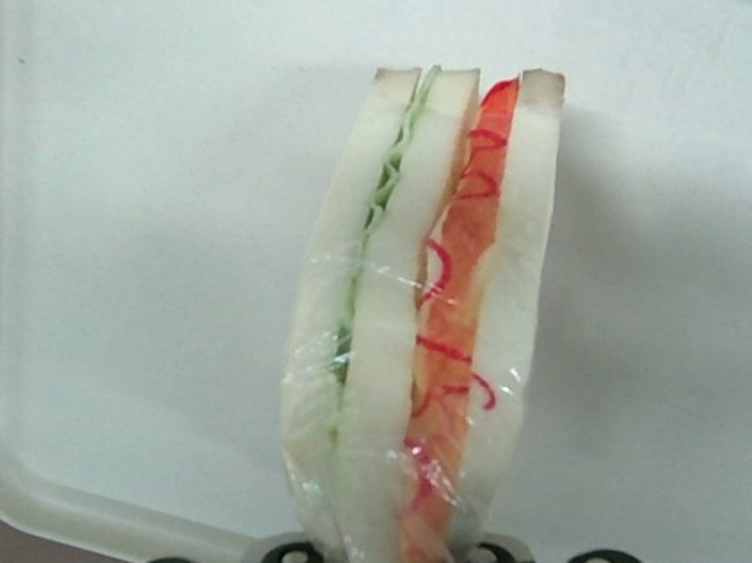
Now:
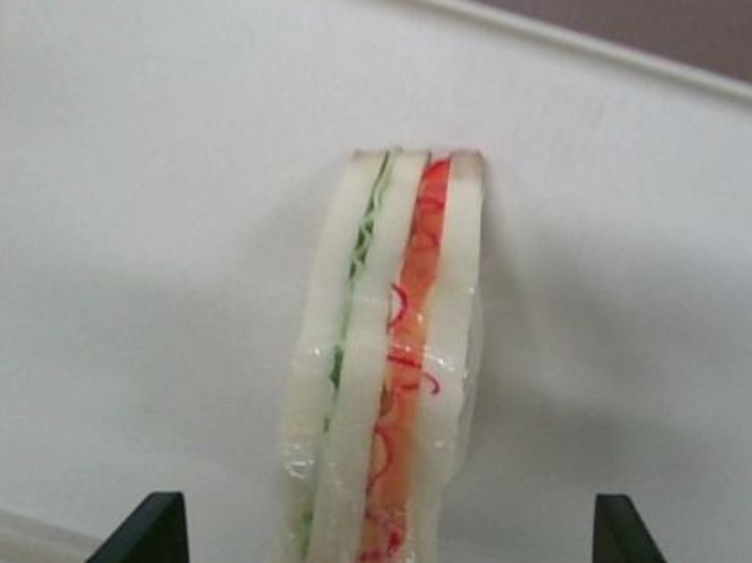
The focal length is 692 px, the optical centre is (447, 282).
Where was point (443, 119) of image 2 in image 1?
[539, 53]
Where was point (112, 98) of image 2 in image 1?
[167, 45]
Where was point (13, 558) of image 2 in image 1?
[89, 536]
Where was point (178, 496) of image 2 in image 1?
on the gripper
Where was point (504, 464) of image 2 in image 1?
[604, 431]
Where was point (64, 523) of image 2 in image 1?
[139, 500]
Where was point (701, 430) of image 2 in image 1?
out of view
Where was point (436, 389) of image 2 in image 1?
moved
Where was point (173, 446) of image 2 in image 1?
[248, 420]
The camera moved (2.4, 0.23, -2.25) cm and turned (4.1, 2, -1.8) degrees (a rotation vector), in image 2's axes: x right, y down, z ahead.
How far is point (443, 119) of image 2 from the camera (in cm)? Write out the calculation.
Match in image 1: (539, 53)
Lens distortion: small
With the camera's turn undone = (539, 53) rotated by (-4.1, -2, 1.8) degrees = (519, 110)
Disparity in x = 519 − 443 = 76 px
Pixels from centre = 519 − 447 = 72 px
Depth = (focal length × move right − pixels from centre × move ahead) ÷ disparity = (692 × 2.4 − 72 × (-2.25)) ÷ 76 = (1660.8 − (-162)) ÷ 76 = 1822.8 ÷ 76 = 24.0 cm
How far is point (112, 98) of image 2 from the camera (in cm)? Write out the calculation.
Match in image 1: (167, 45)
Lens distortion: small
With the camera's turn undone = (167, 45) rotated by (-4.1, -2, 1.8) degrees = (152, 87)
Disparity in x = 152 − 112 = 40 px
Pixels from centre = 152 − 447 = -295 px
Depth = (focal length × move right − pixels from centre × move ahead) ÷ disparity = (692 × 2.4 − (-295) × (-2.25)) ÷ 40 = (1660.8 − 663.75) ÷ 40 = 997.05 ÷ 40 = 24.9 cm
